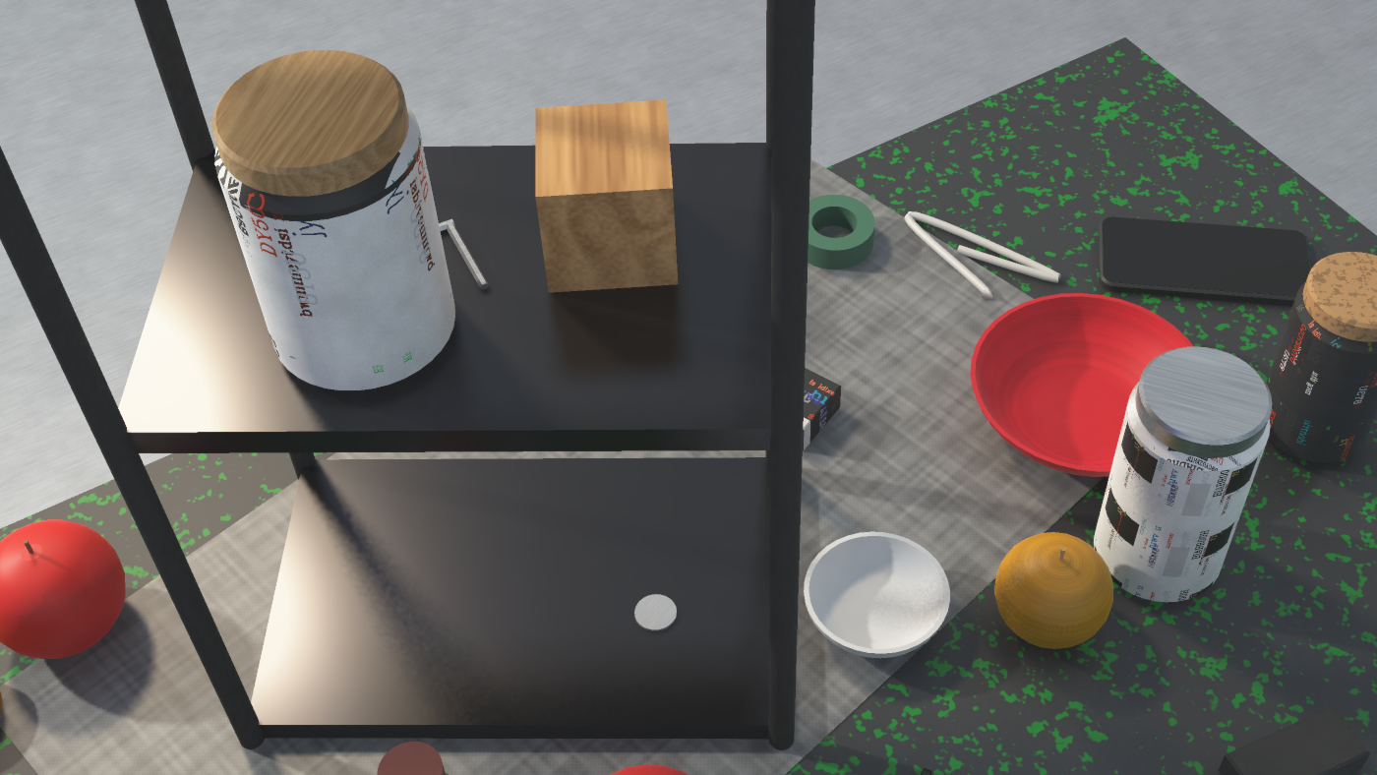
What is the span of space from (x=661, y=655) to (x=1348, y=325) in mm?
435

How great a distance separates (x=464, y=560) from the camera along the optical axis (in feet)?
3.302

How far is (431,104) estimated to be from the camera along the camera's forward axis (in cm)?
260.9

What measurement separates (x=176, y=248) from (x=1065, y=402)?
56.5cm

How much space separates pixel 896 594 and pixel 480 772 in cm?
26.2

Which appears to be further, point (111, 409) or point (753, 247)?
point (753, 247)

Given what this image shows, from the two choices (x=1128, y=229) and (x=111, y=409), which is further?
(x=1128, y=229)

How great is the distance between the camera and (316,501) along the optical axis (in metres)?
1.039

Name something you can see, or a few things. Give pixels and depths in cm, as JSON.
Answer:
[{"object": "jar", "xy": [1328, 362], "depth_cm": 98.2}, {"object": "bowl", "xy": [1066, 376], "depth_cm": 110.0}]

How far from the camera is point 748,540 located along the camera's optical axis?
3.310 feet

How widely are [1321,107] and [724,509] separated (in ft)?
6.042

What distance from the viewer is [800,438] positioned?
28.75 inches

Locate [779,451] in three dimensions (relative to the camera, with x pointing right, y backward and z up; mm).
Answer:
(40, -734, -28)

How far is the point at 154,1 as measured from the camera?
790 mm

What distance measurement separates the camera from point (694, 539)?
1011mm

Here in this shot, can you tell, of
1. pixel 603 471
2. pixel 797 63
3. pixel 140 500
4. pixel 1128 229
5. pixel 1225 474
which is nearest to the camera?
pixel 797 63

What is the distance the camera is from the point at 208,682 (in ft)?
3.198

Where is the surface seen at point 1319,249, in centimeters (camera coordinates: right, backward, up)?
(44.0, -117.4, 9.6)
